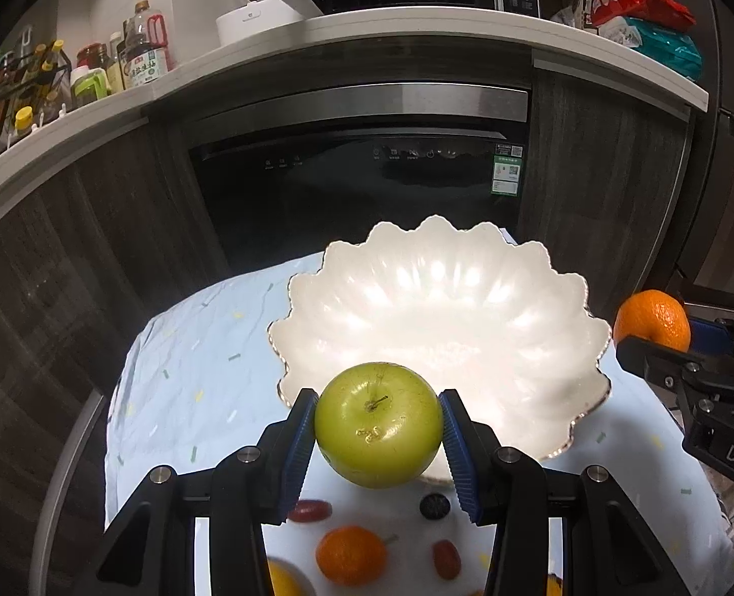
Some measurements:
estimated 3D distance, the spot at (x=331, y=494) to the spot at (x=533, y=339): 23.1 centimeters.
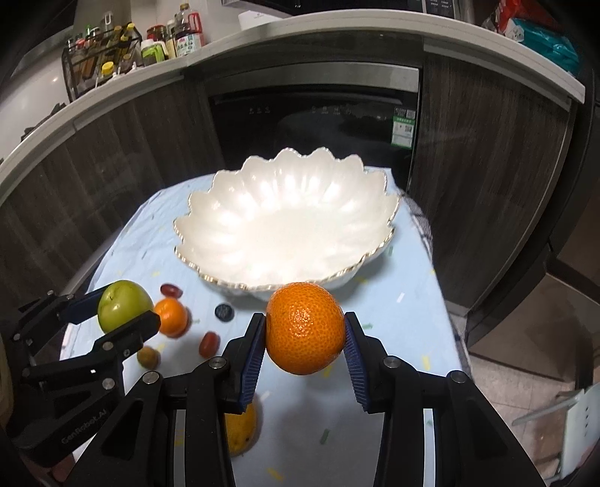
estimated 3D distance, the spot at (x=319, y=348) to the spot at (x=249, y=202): 31.6 centimeters.
